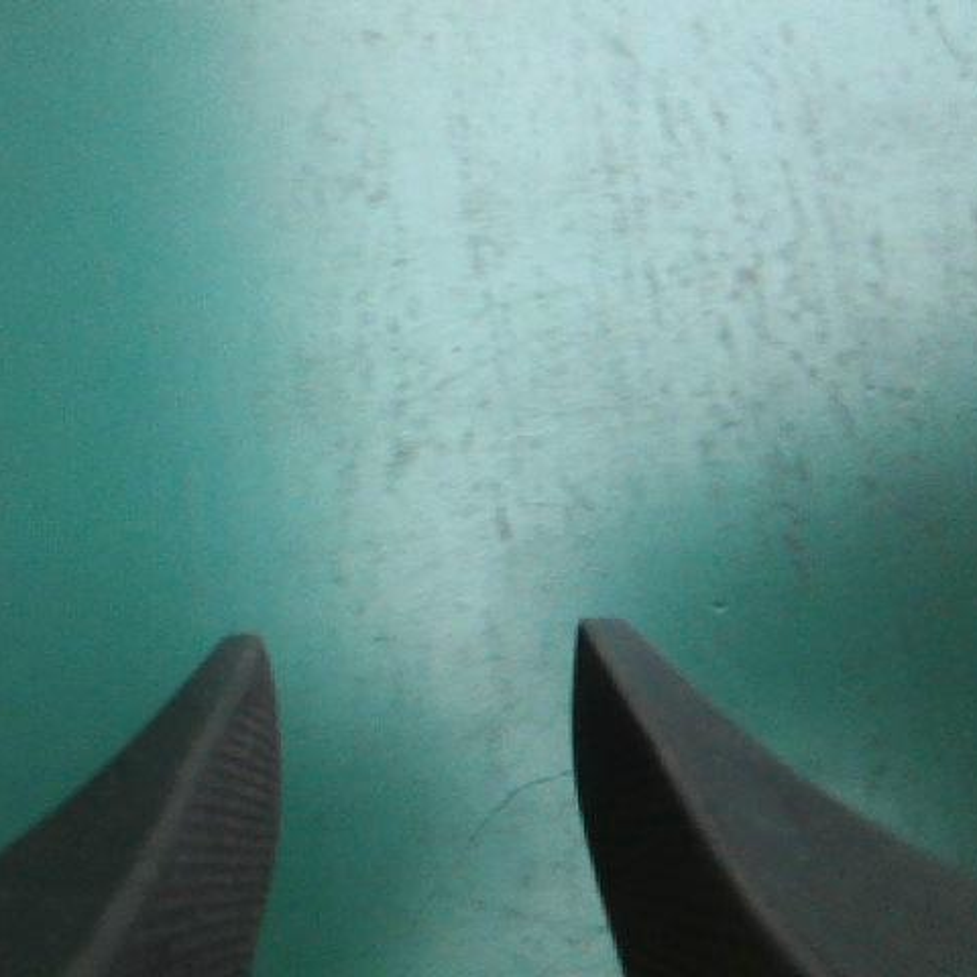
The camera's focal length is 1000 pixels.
The side-to-side move that centers the gripper on the teal-green cover @ (583, 304) is 4.9 centimeters to the right.
To bring the jaws onto the teal-green cover @ (583, 304) vertically in the wrist view, the gripper should travel 0.6 centimeters up.
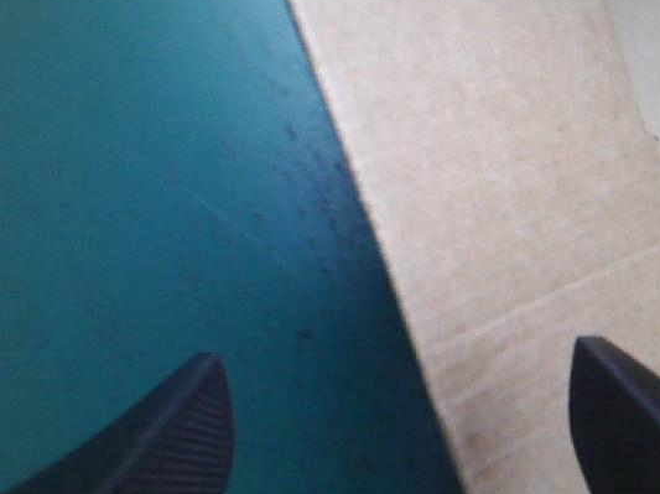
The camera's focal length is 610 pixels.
The side-to-side move that centers the gripper on the teal-green cover @ (150, 149) is 10.0 centimeters to the left.
To bring the jaws onto the teal-green cover @ (150, 149) vertically in the wrist view, the gripper should travel 1.3 centimeters up.
